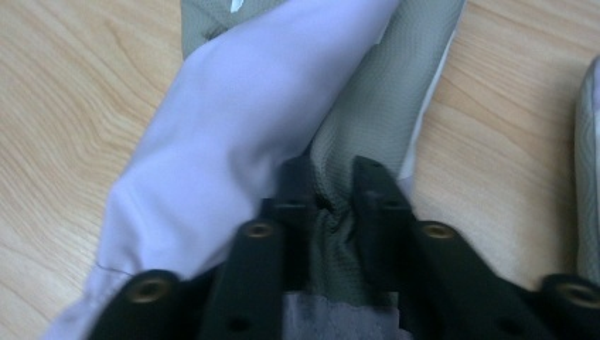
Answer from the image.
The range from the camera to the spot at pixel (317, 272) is 0.090 m.
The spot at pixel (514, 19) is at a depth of 0.147 m.
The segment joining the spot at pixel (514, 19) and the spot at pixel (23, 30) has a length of 0.243 m.
